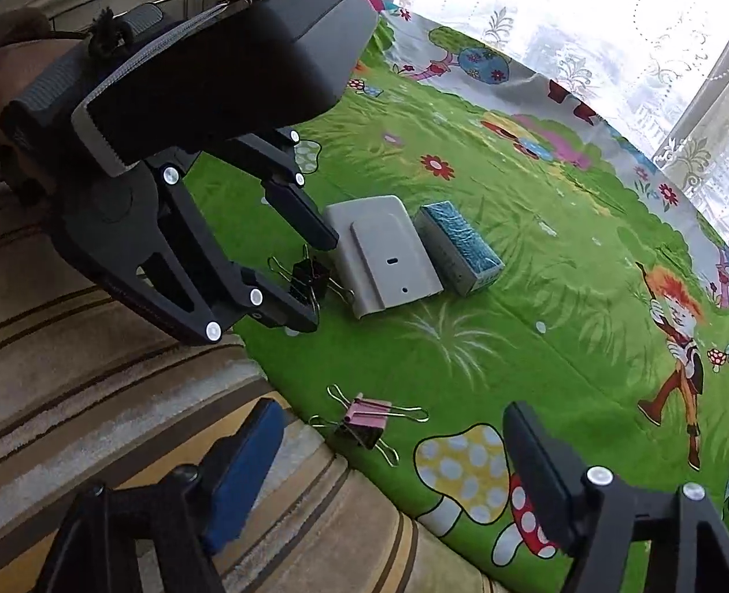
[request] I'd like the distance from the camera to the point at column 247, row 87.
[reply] 0.056 meters
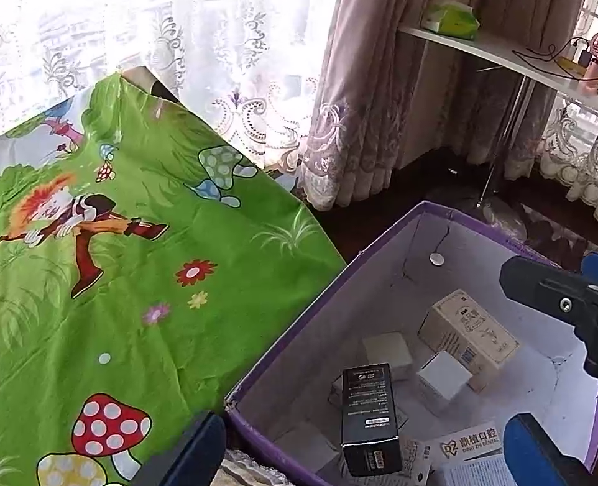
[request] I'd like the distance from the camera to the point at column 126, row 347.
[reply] 0.265 meters
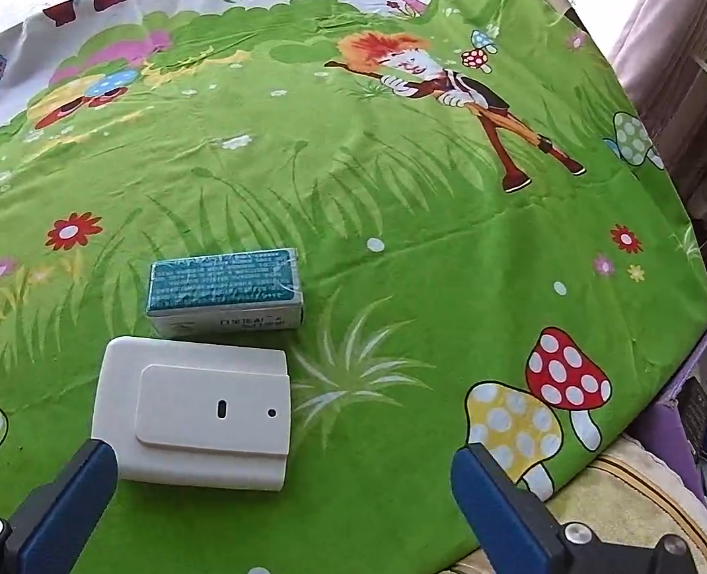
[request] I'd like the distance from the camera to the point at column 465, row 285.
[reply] 0.223 meters
